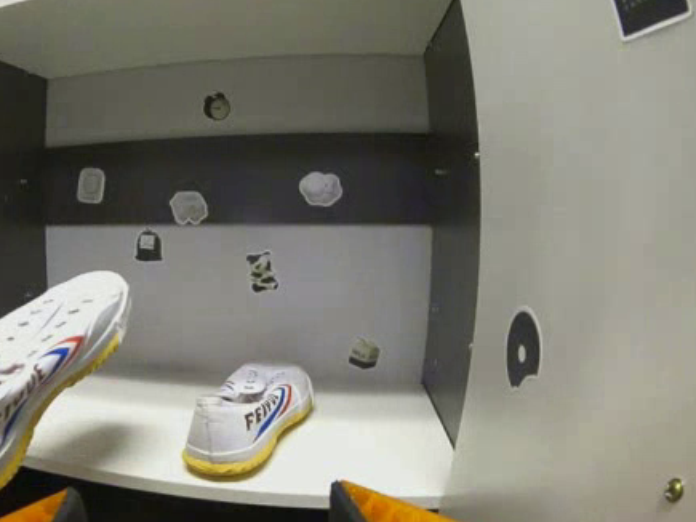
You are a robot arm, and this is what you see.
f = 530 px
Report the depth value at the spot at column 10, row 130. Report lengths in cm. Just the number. 48.0
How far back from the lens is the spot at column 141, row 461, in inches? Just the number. 14.2
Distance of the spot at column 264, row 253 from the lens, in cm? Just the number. 60.0
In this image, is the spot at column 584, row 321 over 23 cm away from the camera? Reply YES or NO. NO.
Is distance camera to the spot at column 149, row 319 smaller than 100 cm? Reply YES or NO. YES.
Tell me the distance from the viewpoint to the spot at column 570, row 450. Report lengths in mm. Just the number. 175
